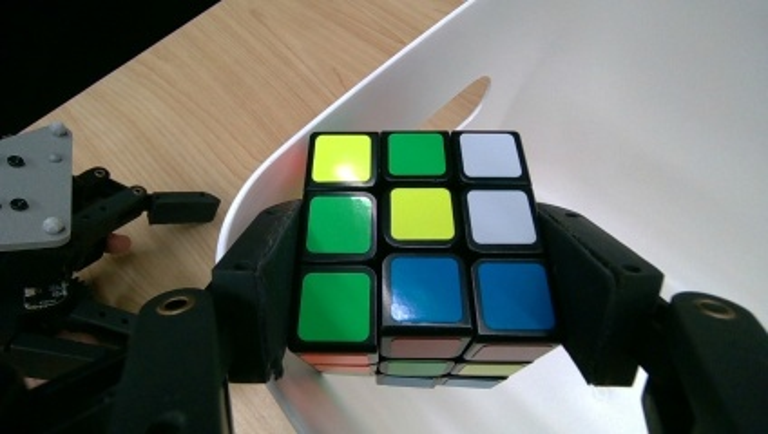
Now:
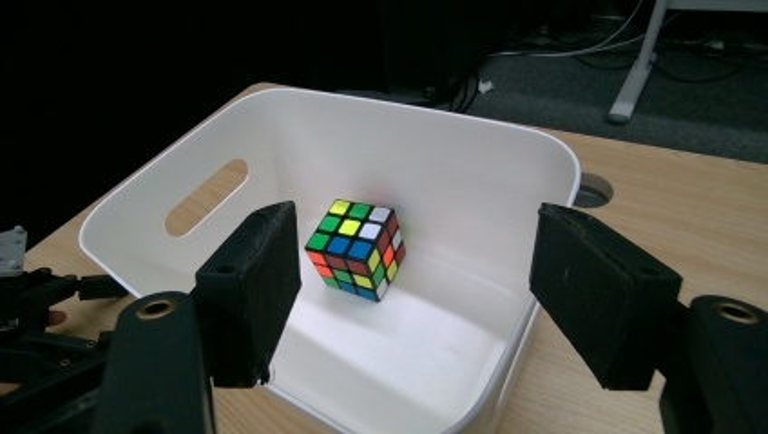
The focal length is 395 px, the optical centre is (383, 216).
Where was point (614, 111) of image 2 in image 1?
out of view
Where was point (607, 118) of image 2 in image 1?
out of view
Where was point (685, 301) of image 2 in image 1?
out of view
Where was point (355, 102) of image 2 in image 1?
out of view
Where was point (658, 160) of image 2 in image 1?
out of view
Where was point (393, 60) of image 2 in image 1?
out of view
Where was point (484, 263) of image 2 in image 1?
out of view
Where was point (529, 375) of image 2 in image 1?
out of view
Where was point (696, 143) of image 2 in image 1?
out of view
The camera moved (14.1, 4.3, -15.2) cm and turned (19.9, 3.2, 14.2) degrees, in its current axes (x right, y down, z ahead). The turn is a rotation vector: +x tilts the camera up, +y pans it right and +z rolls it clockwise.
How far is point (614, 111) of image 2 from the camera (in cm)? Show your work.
Same point in image 1: out of view, so can't triangulate
Estimated depth ~ 136.9 cm
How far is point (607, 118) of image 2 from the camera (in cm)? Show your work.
Same point in image 1: out of view, so can't triangulate
Estimated depth ~ 140.0 cm
